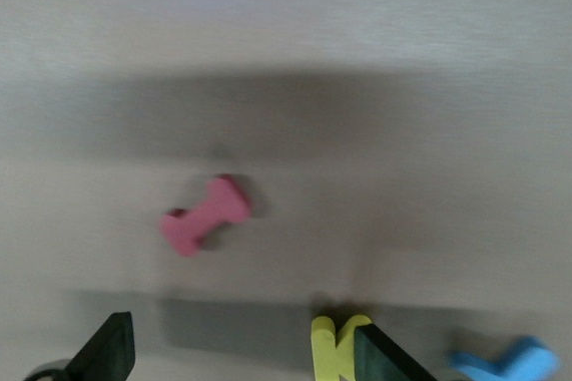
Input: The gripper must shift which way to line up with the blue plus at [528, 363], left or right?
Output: right
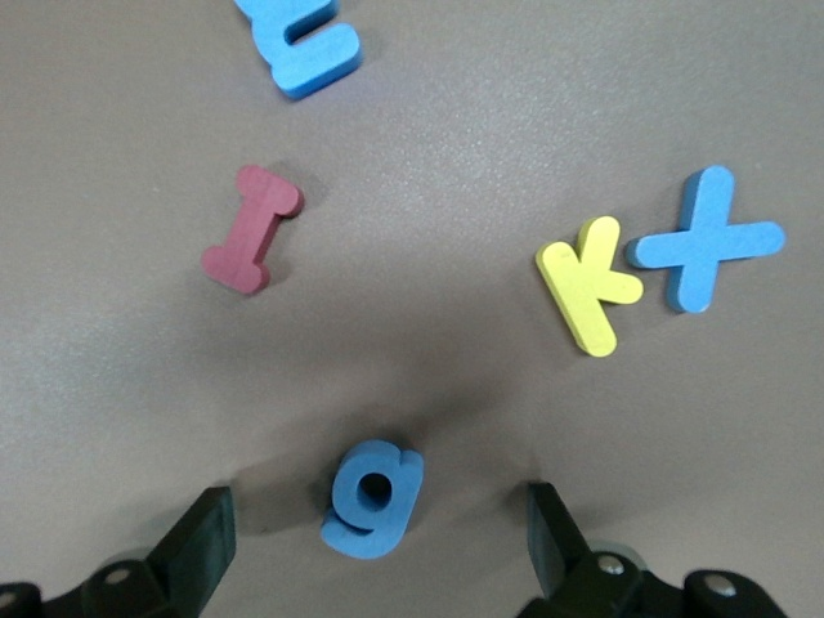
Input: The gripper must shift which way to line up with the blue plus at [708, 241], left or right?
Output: right
